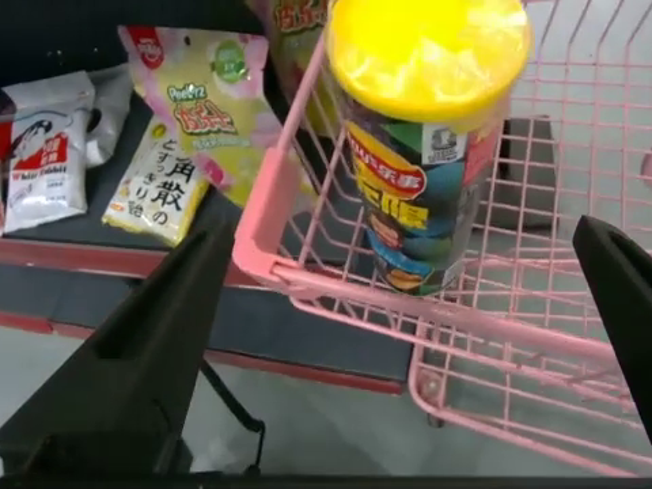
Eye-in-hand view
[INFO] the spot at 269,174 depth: 0.258 meters
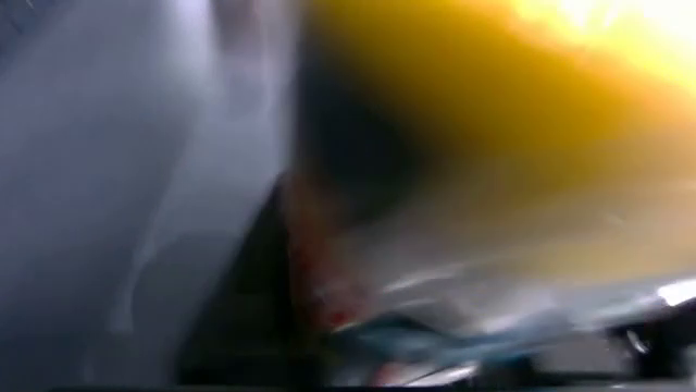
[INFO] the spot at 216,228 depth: 0.227 meters
